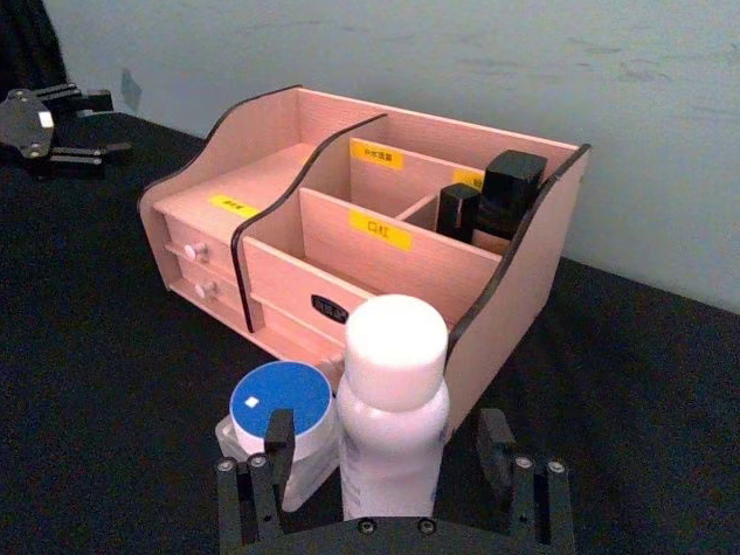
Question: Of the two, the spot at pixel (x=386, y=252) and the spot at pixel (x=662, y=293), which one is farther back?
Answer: the spot at pixel (x=662, y=293)

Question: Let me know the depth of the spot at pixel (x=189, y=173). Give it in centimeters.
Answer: 38.3 cm

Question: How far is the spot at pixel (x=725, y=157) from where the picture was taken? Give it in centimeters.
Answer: 34.6 cm

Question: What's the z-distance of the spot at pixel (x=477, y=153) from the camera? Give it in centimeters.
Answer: 35.8 cm

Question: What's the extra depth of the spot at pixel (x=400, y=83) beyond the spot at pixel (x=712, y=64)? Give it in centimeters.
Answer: 15.3 cm

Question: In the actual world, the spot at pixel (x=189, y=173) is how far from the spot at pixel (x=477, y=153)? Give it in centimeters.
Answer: 23.6 cm

